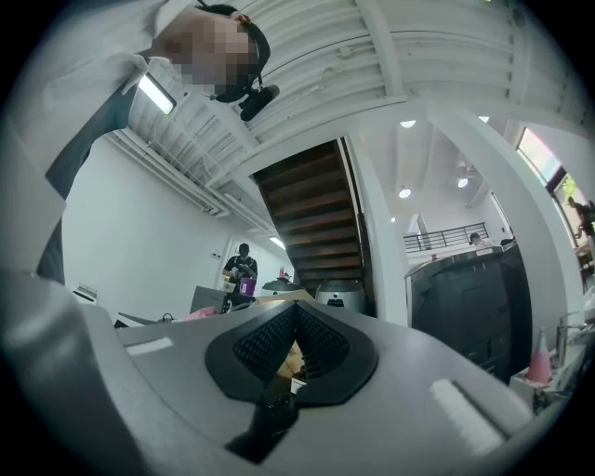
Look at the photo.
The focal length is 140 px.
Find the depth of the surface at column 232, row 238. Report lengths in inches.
112.6 in
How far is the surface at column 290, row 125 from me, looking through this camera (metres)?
1.385 m
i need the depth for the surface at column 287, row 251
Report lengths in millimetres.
2476 mm
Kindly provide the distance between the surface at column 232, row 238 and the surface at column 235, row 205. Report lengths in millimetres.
825 mm
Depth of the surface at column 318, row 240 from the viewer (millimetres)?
2136 mm
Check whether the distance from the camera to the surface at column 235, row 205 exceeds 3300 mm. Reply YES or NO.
NO
